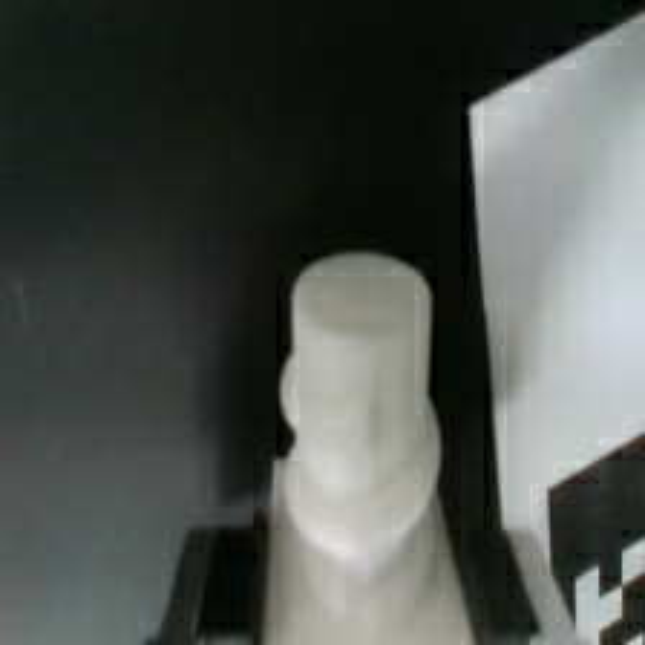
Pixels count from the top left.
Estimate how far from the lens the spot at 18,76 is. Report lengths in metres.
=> 0.068
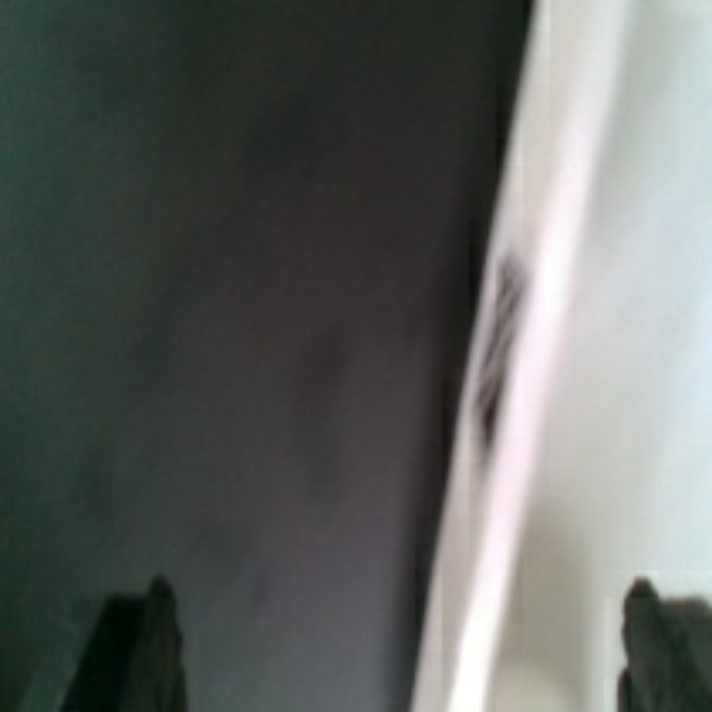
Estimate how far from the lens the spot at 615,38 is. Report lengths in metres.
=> 0.104
